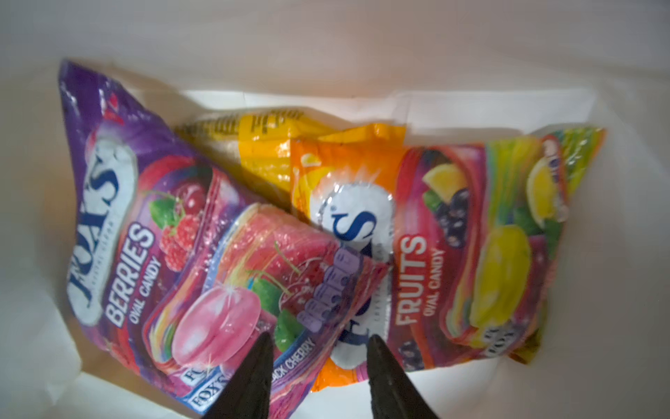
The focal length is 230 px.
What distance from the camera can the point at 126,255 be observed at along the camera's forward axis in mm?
106

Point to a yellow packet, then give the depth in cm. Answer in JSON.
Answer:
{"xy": [268, 145], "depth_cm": 11.4}

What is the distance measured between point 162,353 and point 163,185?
0.245ft

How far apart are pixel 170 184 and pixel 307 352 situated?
9.2 cm

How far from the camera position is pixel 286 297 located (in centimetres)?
10.6

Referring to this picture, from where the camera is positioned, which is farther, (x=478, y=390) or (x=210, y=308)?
(x=478, y=390)

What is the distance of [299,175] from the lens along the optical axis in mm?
110

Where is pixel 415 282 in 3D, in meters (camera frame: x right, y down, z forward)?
(0.047, 0.033, 0.115)

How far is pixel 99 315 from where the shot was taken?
4.44 inches

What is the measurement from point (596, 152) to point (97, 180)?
0.228m

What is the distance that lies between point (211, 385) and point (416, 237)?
0.387ft

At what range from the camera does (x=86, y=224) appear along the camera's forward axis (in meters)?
0.106

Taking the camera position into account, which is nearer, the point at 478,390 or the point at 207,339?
the point at 207,339

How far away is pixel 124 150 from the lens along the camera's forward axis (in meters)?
0.100

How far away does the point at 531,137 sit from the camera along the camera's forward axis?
11.1 centimetres

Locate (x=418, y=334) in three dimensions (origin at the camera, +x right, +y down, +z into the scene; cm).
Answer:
(5.1, 6.0, 12.1)

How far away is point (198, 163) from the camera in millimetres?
104
